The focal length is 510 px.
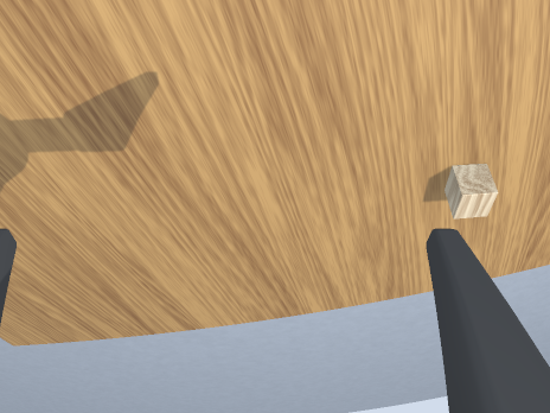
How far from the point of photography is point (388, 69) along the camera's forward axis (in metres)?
0.237

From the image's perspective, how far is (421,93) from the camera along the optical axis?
0.250 meters

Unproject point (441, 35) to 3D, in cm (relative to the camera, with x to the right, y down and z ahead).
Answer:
(7.9, -8.0, 22.1)

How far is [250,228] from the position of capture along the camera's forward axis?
33.9 centimetres

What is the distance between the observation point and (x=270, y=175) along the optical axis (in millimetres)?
296

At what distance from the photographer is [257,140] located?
0.895 ft

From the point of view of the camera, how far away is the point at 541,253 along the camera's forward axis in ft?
1.281

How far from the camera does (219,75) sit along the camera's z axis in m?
0.236

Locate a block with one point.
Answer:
(471, 190)

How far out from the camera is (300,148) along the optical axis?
0.280 meters
